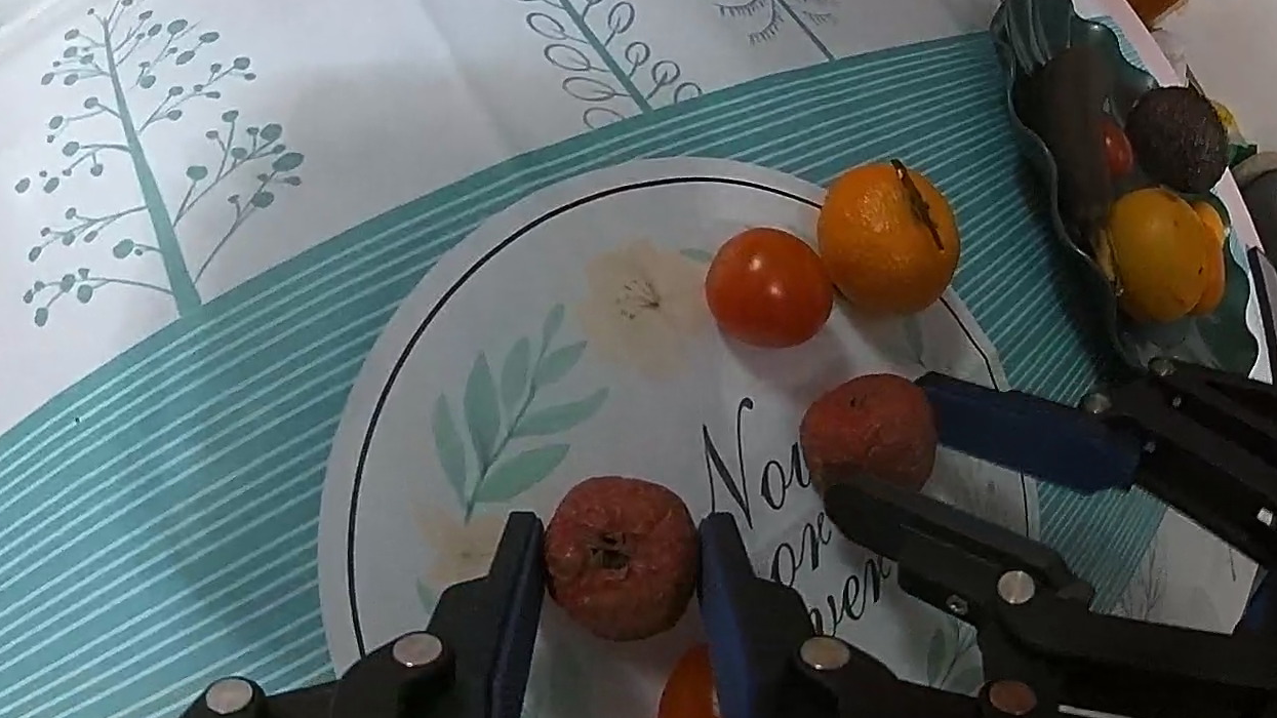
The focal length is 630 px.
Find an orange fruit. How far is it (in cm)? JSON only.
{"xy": [890, 245], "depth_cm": 13.6}
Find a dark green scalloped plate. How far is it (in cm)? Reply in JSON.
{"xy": [1033, 24], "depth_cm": 21.5}
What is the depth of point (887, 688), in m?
0.068
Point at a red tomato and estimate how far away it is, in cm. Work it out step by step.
Pixel: (765, 283)
Opposite edges: (769, 228), (769, 347)
Size in pixels = 347 - 228 = 119 px
Physical size ≈ 2.6 cm
Depth = focal length · physical size / size in pixels = 630 · 2.6 / 119 = 13.8 cm
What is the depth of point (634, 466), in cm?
13.7
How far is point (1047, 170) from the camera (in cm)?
17.2
